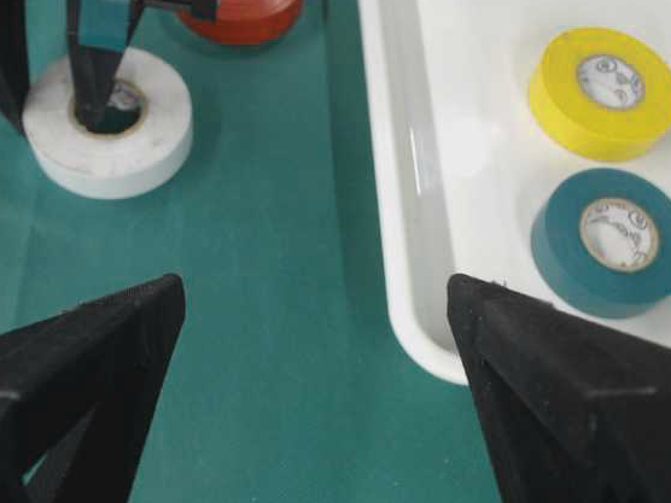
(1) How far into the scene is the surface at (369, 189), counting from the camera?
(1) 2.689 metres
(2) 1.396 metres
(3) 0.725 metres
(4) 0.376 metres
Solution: 4
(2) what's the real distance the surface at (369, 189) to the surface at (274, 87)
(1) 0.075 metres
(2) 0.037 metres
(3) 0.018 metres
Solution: 1
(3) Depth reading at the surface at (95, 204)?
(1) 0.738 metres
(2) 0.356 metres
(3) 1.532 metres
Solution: 2
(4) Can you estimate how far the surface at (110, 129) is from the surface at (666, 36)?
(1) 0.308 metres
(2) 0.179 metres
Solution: 1
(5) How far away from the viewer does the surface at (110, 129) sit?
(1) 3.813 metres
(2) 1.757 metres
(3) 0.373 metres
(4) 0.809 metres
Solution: 3
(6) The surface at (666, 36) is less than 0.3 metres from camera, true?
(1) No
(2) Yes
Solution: 1
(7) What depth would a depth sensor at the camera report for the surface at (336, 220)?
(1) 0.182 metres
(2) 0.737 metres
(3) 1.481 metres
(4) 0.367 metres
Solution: 4
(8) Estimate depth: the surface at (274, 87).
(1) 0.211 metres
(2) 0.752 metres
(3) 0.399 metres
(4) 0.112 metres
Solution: 3
